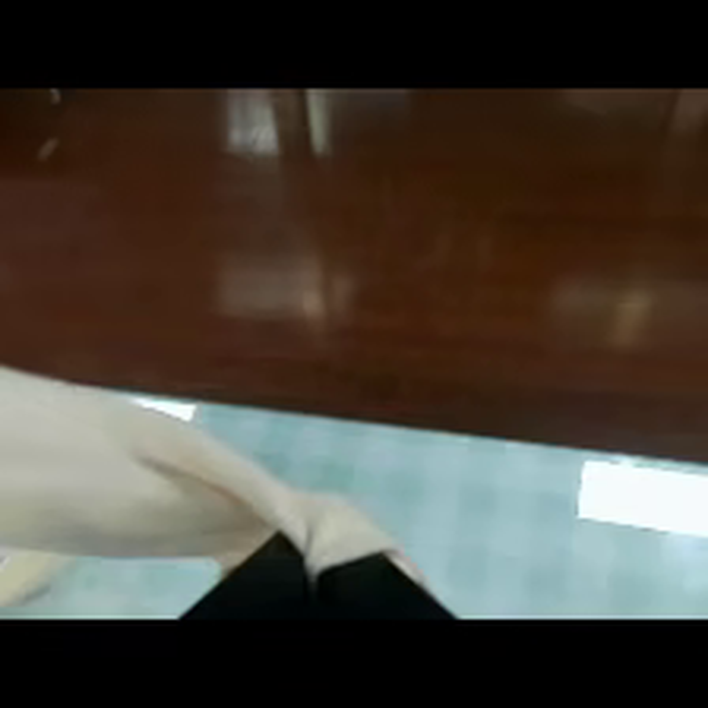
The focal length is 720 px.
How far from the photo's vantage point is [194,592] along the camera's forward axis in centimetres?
62.8

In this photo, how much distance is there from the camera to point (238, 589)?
0.143m

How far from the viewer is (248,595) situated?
140 mm

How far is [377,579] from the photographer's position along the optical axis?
14.9 cm

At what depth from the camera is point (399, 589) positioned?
0.473ft

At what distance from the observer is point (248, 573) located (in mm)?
152

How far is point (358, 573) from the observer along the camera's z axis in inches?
6.02
